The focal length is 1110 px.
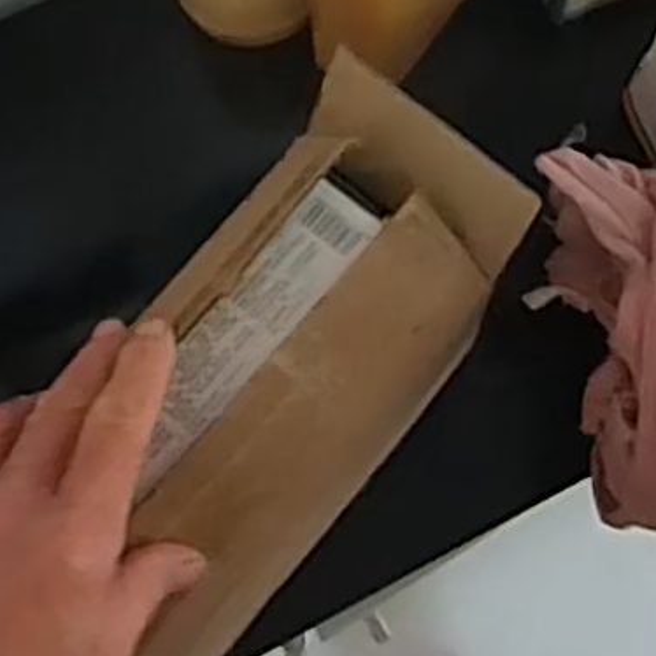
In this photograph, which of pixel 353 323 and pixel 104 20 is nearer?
pixel 353 323

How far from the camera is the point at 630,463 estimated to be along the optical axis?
38.2 centimetres

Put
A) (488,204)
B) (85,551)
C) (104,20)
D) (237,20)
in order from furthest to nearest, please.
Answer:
(104,20)
(237,20)
(488,204)
(85,551)

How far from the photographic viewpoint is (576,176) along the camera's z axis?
39.5cm

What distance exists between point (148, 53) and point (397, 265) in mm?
296

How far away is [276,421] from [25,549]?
0.105 m

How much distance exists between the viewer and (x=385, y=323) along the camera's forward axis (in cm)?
39.7

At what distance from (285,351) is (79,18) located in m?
0.328

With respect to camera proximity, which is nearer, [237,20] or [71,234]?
[237,20]

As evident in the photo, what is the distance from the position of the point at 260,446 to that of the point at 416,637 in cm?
95.1

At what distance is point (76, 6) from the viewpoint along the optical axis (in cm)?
61.4

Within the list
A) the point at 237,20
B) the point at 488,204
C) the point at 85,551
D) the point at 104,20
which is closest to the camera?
the point at 85,551

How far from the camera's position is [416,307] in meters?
0.404

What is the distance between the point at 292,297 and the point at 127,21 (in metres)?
0.296

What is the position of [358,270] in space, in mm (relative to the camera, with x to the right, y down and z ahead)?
(11, -20, 383)

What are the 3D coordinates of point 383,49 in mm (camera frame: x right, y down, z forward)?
(25, -125, 491)

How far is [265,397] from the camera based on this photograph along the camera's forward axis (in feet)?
1.228

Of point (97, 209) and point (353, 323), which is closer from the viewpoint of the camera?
point (353, 323)

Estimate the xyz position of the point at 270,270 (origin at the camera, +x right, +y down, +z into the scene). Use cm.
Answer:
(-2.0, -2.0, 39.0)

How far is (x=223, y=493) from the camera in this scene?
1.229 ft

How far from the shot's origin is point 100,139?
25.72 inches

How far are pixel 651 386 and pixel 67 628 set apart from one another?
202 millimetres

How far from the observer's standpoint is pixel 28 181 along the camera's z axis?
667 mm
